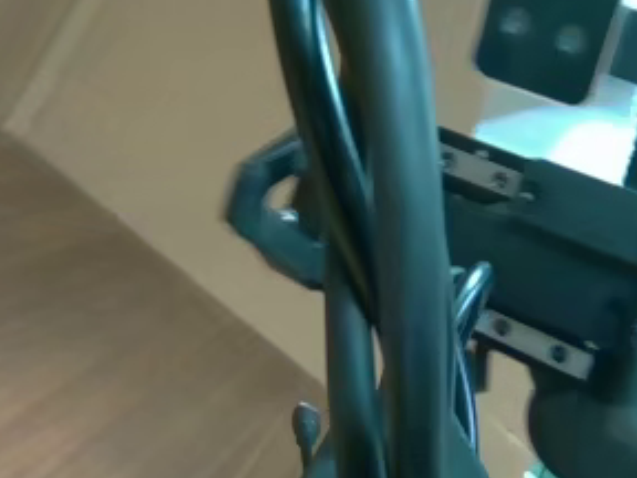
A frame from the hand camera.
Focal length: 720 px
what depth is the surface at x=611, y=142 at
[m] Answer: 0.222 meters
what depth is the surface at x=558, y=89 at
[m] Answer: 0.216 meters
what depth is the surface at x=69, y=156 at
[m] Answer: 0.977 meters
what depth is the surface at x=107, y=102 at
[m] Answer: 0.945 meters
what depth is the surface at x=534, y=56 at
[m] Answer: 0.217 meters
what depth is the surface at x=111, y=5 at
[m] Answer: 0.916 meters
